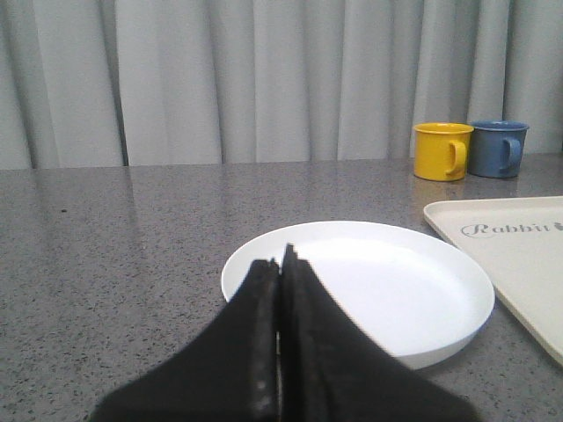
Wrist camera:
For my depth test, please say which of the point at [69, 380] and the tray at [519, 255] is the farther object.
the tray at [519, 255]
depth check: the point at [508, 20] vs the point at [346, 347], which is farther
the point at [508, 20]
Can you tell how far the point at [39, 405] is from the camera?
0.223 metres
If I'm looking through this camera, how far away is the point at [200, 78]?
0.659 metres
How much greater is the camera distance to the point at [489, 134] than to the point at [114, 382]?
0.338 metres
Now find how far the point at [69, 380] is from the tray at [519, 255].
0.344 metres
